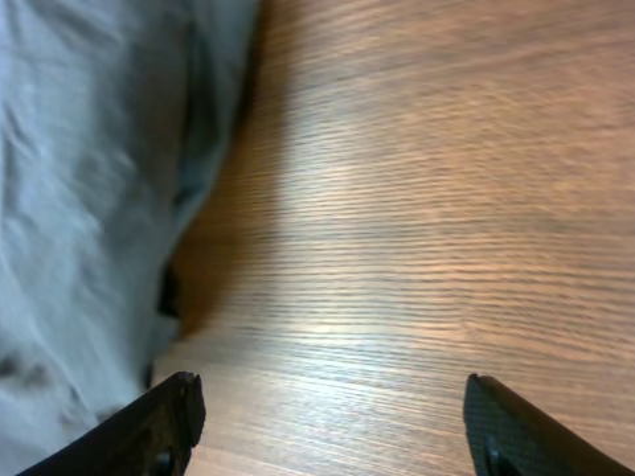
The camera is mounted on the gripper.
- Left or right: which way must the jaws travel to line up with the pale blue-grey garment at x=94, y=103?
= left
- Do the fingers need to come up or go down in the wrist cam's view to aim at the pale blue-grey garment at x=94, y=103?
= up
